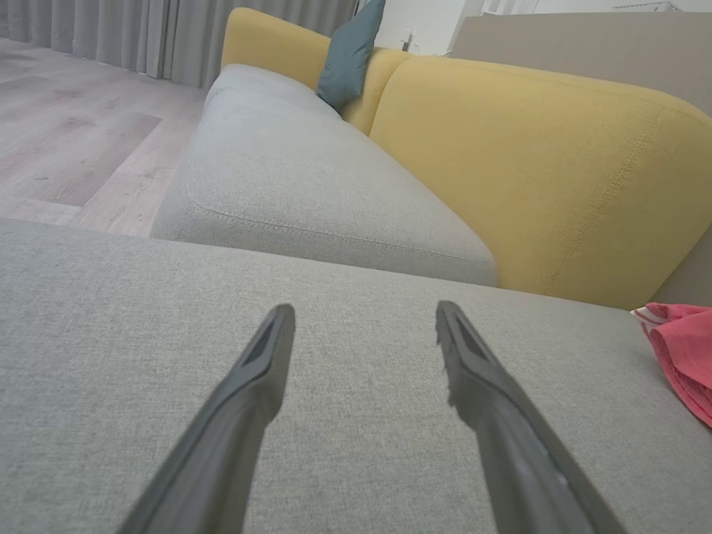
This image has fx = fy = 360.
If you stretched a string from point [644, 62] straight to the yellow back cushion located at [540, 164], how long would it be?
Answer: about 47.4 cm
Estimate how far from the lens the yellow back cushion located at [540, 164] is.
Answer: about 66.1 cm
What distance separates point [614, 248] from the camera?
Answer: about 59.0 cm
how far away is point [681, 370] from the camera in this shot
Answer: about 30.0 cm
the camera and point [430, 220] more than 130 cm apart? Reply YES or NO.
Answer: NO
